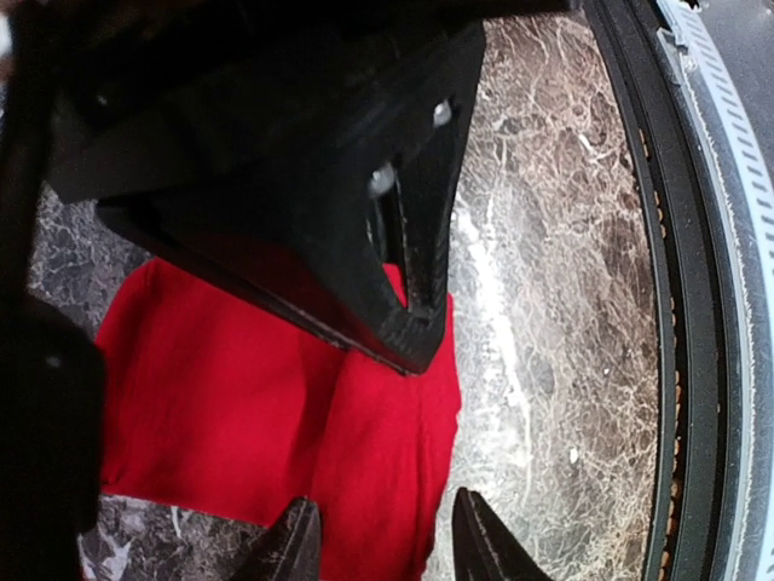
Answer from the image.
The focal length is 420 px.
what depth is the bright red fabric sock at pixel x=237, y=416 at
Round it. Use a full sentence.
From the viewpoint of this photo, the bright red fabric sock at pixel x=237, y=416 is 5 inches away.
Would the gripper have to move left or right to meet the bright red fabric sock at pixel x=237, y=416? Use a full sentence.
The lateral correction needed for the bright red fabric sock at pixel x=237, y=416 is to the left.
